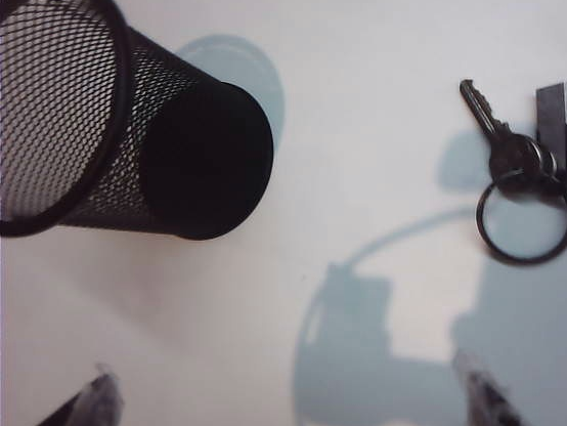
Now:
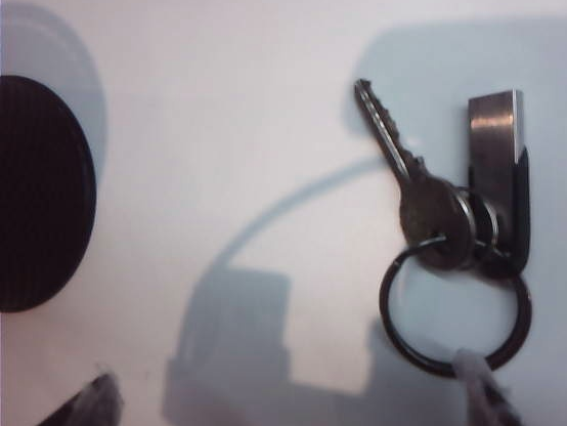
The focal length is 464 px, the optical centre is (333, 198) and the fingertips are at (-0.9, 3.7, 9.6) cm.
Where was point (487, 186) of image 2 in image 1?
[549, 140]
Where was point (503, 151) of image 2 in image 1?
[558, 118]
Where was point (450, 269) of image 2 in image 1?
[524, 191]
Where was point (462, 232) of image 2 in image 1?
[533, 166]
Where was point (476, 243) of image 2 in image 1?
[542, 174]
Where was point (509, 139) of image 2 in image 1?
[562, 112]
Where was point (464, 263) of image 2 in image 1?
[534, 186]
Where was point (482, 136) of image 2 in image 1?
[545, 111]
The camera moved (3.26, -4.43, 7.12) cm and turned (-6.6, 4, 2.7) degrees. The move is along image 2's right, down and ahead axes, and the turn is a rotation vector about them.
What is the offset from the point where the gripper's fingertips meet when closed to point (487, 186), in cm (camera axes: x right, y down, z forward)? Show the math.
In image 1: (549, 140)
Lens distortion: small
Corrected for the turn = (549, 140) rotated by (6.6, -4, -2.7) degrees = (511, 78)
Parallax in y = 78 - 186 = -108 px
Pixels from centre = 78 - 198 = -120 px
Depth = (focal length × move down - pixels from centre × move ahead) / parallax = (464 × (-4.43) - (-120) × 7.12) / (-108) = (-2055.52 - (-854.4)) / (-108) = -1201.12 / (-108) = 11.1 cm
Right of the camera = (x - centre x) × depth / focal length = (487 - 333) × 11.1 / 464 = 3.7 cm
Down from the camera = (y - centre y) × depth / focal length = (186 - 198) × 11.1 / 464 = -0.3 cm
From the fingertips = (right, down, depth) - fingertips = (3.7, -0.3, 11.1) - (-0.9, 3.7, 9.6) = (4.6, -4.0, 1.5) cm
Between the fingers? no
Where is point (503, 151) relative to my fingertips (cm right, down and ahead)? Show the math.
In image 1: (558, 118)
Lens distortion: small
Corrected for the turn = (558, 118) rotated by (6.6, -4, -2.7) degrees = (520, 55)
Parallax in y = 55 - 151 = -96 px
Pixels from centre = 55 - 198 = -143 px
Depth = (focal length × move down - pixels from centre × move ahead) / parallax = (464 × (-4.43) - (-143) × 7.12) / (-96) = (-2055.52 - (-1018.16)) / (-96) = -1037.36 / (-96) = 10.8 cm
Right of the camera = (x - centre x) × depth / focal length = (503 - 333) × 10.8 / 464 = 4.0 cm
Down from the camera = (y - centre y) × depth / focal length = (151 - 198) × 10.8 / 464 = -1.1 cm
From the fingertips = (right, down, depth) - fingertips = (4.0, -1.1, 10.8) - (-0.9, 3.7, 9.6) = (4.9, -4.8, 1.2) cm
Between the fingers? no
